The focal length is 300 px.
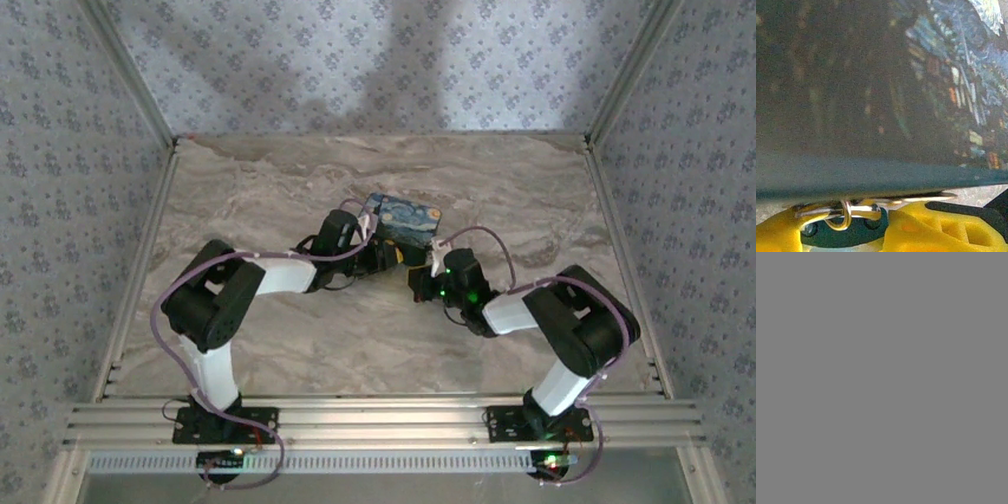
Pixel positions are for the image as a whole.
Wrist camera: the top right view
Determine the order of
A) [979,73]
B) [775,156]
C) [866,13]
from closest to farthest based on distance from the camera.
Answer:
[775,156] < [866,13] < [979,73]

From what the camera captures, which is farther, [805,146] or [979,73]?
[979,73]

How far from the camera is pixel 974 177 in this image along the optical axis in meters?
0.087

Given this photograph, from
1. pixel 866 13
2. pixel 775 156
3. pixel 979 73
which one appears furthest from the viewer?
pixel 979 73

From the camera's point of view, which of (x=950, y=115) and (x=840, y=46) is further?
(x=950, y=115)

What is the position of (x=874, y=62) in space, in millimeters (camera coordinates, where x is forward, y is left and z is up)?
(61, 2, 13)

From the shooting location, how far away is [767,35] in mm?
43

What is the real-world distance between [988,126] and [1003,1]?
1.826ft

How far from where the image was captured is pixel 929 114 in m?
0.072

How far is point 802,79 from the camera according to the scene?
47 millimetres

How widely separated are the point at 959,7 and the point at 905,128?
0.178 feet

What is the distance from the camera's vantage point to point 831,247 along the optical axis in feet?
0.279

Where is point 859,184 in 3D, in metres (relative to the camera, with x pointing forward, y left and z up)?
(0.053, 0.004, -0.010)

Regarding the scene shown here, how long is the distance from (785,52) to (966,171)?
0.058 m

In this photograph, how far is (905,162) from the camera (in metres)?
0.064

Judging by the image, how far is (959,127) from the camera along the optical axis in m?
0.083

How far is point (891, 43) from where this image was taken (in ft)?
0.218

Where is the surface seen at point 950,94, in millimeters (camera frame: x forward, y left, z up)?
(83, -18, 8)

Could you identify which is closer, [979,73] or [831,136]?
[831,136]

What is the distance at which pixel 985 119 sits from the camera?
3.88 inches

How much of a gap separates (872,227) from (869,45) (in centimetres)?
5.0

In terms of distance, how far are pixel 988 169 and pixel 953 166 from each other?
2.2cm
